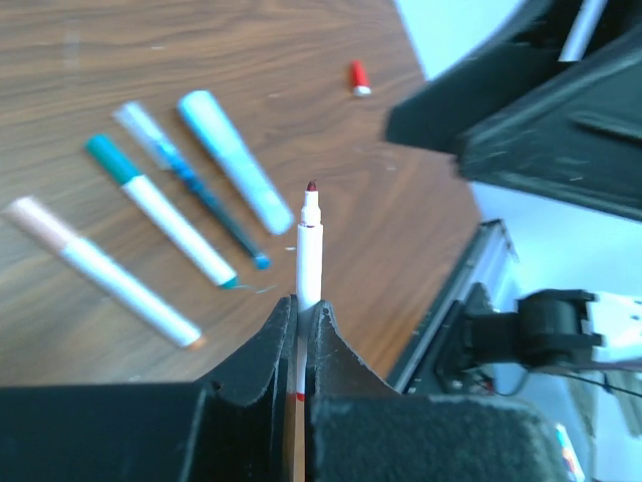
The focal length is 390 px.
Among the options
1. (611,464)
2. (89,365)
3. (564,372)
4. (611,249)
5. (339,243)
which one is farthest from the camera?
(611,464)

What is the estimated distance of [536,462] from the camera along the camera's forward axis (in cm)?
3.4

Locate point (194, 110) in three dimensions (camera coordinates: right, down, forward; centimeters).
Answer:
(-9.0, -9.0, 26.3)

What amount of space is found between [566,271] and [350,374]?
752 mm

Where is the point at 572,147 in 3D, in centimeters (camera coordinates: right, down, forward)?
(7.2, -2.9, 11.4)

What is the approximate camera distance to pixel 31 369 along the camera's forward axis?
18.3cm

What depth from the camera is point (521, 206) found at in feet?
2.28

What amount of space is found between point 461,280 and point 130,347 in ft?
1.51

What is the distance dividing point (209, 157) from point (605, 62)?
24.0cm

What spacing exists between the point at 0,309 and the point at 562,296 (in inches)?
18.82

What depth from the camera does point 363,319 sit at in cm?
37.7

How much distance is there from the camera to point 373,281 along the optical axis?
15.86 inches

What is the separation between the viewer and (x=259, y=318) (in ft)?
0.94

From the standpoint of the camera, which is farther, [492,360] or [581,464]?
[581,464]

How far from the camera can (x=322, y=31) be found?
1.408ft

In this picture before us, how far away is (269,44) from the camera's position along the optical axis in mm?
359

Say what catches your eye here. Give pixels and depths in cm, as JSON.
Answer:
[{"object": "white pen", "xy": [308, 241], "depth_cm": 12.8}, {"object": "small red pen cap", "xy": [357, 79], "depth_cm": 44.7}]

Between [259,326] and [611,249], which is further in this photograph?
[611,249]
